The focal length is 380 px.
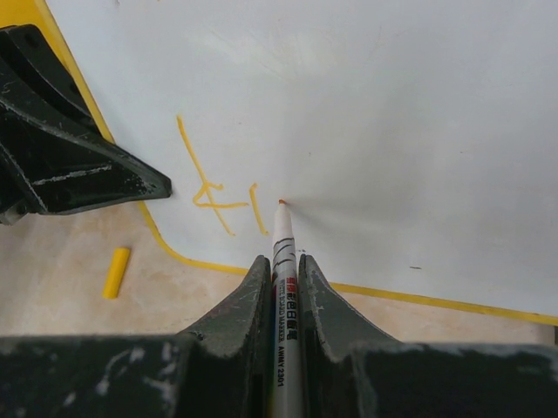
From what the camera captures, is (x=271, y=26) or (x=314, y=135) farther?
(x=314, y=135)

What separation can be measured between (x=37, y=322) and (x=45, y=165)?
181mm

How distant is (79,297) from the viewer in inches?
13.04

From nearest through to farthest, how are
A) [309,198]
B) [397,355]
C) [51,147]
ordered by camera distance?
[397,355] < [309,198] < [51,147]

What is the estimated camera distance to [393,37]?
0.432 ft

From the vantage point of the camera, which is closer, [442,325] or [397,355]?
[397,355]

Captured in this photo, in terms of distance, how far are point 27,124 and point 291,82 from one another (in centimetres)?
15.8

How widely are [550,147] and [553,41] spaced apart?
3.9 centimetres

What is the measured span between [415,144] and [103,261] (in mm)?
284

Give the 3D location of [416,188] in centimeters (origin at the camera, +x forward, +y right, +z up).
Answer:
(16.6, 6.2, 0.9)

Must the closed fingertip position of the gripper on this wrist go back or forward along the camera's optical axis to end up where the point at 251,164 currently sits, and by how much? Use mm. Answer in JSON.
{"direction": "forward", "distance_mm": 45}

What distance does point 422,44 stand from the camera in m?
0.129

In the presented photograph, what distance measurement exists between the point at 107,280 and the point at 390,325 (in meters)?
0.226

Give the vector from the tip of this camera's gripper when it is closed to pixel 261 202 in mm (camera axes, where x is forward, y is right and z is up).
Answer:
(60, -13, 25)

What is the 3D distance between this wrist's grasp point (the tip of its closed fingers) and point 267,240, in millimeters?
79

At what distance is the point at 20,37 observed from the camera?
0.706 ft

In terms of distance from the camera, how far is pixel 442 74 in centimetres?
13.3

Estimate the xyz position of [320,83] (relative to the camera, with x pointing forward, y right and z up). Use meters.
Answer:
(0.153, 0.017, 0.051)

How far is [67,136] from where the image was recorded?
212mm

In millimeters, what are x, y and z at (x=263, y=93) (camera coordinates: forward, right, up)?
(166, -6, 50)

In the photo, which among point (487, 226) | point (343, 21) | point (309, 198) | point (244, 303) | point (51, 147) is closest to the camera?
point (244, 303)

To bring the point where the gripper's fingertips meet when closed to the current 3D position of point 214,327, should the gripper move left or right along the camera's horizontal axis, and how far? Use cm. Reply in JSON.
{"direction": "left", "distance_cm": 1.7}

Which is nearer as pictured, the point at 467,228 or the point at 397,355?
the point at 397,355

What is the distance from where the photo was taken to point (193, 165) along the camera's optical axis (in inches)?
8.28

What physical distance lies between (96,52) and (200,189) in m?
0.085

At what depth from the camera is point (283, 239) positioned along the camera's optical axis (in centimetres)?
15.7

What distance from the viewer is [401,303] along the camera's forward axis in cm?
23.8
